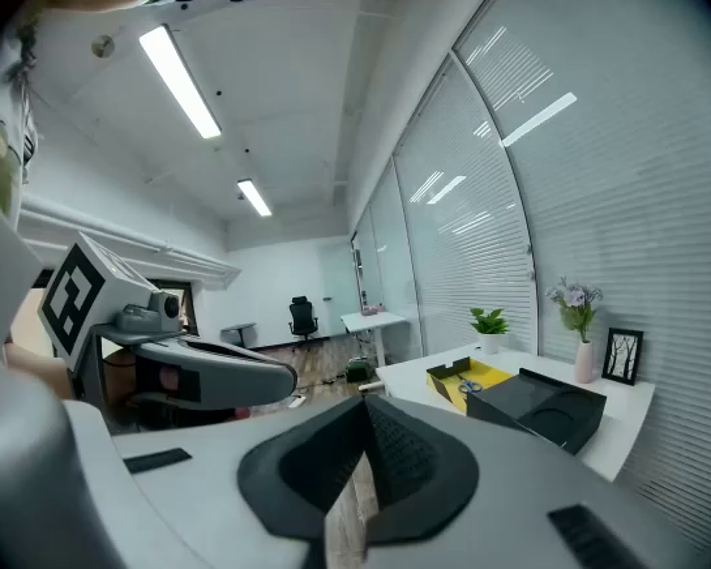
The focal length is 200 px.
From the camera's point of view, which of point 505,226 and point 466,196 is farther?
point 466,196

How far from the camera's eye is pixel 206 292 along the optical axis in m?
3.811

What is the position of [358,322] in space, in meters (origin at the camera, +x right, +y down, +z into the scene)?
(0.029, 0.446, 2.252)

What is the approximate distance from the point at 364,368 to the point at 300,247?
3.468m

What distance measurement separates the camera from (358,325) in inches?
82.88

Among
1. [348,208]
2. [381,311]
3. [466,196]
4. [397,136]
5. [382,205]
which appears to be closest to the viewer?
[466,196]

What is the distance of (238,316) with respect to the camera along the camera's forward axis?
4.467 meters

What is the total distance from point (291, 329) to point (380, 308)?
98.01 inches

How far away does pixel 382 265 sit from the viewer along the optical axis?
2.644 metres

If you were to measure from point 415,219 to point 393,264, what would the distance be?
0.737 m

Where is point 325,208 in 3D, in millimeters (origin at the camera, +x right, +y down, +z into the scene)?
(-775, -1966, 4928)

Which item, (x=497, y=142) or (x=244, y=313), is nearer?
(x=497, y=142)

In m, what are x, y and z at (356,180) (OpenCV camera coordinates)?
(0.011, -1.828, 3.289)

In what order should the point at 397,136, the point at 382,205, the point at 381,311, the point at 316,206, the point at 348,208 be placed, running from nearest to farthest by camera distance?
1. the point at 397,136
2. the point at 382,205
3. the point at 381,311
4. the point at 348,208
5. the point at 316,206

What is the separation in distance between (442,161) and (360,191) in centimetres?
219.4

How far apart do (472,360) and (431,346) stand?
0.993 metres

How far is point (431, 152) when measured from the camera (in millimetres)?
1190

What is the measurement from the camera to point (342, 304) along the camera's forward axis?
479.3cm

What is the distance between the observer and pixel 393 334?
101.31 inches

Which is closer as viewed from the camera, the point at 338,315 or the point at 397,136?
the point at 397,136

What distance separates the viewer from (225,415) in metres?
0.115

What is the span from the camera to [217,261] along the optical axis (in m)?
3.662

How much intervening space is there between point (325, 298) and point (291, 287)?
0.866 metres
